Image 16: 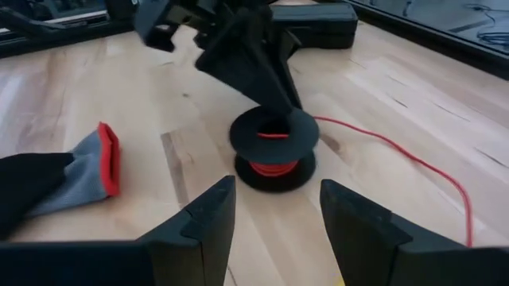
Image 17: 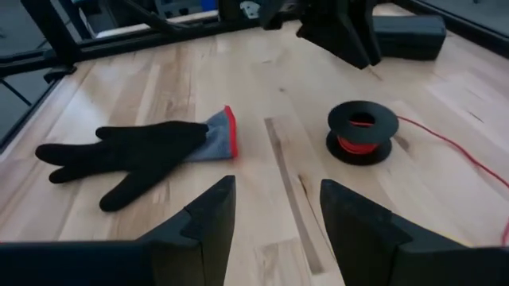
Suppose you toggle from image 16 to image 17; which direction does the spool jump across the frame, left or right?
Right
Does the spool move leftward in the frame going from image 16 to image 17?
No
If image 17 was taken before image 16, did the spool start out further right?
Yes
